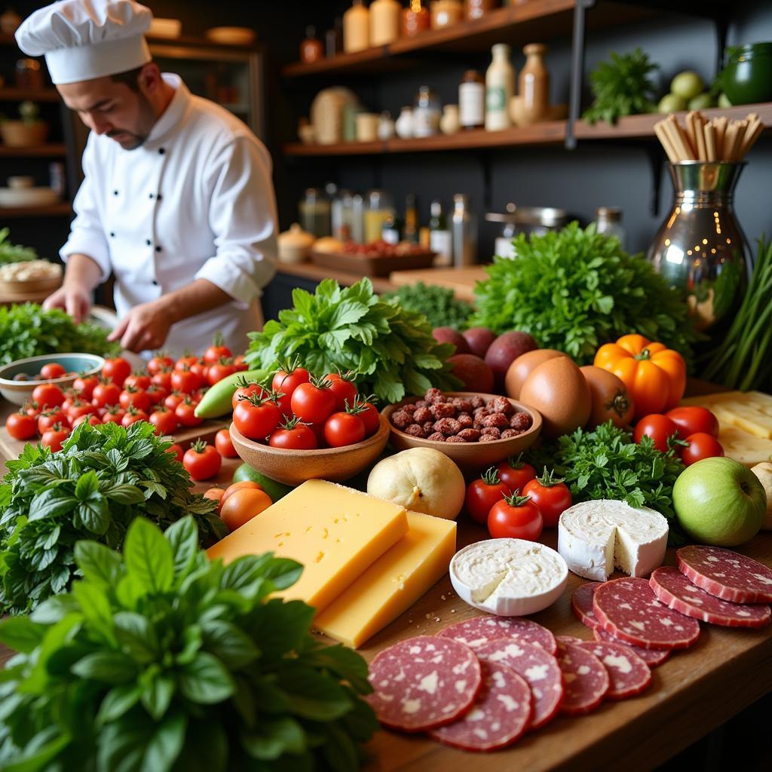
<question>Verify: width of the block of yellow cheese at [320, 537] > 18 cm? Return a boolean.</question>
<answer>false</answer>
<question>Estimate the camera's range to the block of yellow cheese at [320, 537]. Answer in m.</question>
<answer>1.054</answer>
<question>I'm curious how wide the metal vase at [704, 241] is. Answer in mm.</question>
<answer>129</answer>
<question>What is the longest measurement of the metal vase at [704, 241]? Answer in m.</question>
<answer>0.231</answer>
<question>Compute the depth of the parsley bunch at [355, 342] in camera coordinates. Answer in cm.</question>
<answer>123.8</answer>
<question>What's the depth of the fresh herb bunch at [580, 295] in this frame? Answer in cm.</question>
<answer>144.7</answer>
